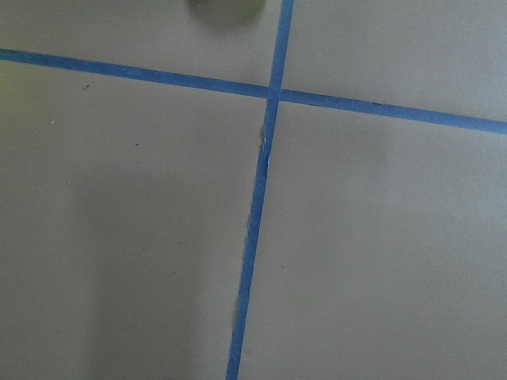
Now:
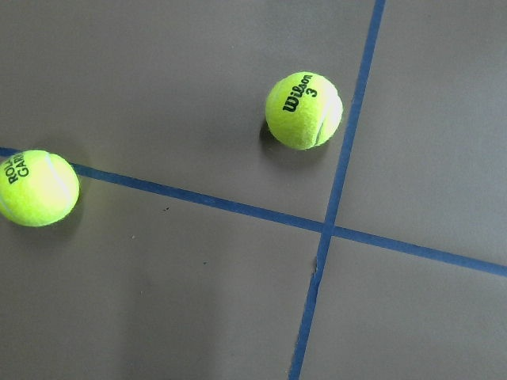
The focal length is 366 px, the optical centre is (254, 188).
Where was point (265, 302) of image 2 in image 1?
[210, 182]
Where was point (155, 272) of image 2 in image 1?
[82, 160]
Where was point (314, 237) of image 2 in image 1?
[259, 103]
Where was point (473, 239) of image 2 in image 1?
[440, 91]
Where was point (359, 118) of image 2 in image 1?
out of view
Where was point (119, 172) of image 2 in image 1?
[27, 49]
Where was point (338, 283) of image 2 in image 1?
[290, 153]
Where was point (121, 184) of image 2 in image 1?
[31, 62]
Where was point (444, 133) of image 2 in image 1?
out of view
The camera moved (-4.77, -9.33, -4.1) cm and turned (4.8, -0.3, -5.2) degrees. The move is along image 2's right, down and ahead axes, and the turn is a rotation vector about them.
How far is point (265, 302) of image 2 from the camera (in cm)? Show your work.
Same point in image 1: (210, 182)
Lens distortion: small
Without the rotation = (210, 182) rotated by (-4.8, 0.3, 5.2) degrees = (211, 209)
Parallax in y = 209 - 302 = -93 px
Pixels from centre = 209 - 188 = 21 px
Depth = (focal length * move down - pixels from centre * move ahead) / parallax = (366 * (-9.33) - 21 * (-4.1)) / (-93) = (-3414.78 - (-86.1)) / (-93) = -3328.68 / (-93) = 35.8 cm
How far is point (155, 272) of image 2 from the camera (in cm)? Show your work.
Same point in image 1: (82, 160)
Lens distortion: small
Without the rotation = (82, 160) rotated by (-4.8, 0.3, 5.2) degrees = (87, 175)
Parallax in y = 175 - 272 = -97 px
Pixels from centre = 175 - 188 = -13 px
Depth = (focal length * move down - pixels from centre * move ahead) / parallax = (366 * (-9.33) - (-13) * (-4.1)) / (-97) = (-3414.78 - 53.3) / (-97) = -3468.08 / (-97) = 35.8 cm
